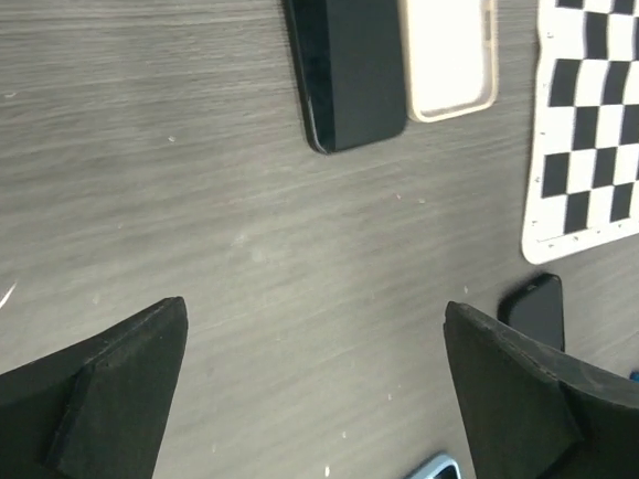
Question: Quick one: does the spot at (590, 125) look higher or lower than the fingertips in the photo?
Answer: Higher

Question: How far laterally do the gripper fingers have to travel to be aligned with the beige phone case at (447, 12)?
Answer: Right: 9 centimetres

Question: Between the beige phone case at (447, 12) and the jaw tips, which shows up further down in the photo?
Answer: The jaw tips

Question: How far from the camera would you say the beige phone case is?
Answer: About 31 centimetres

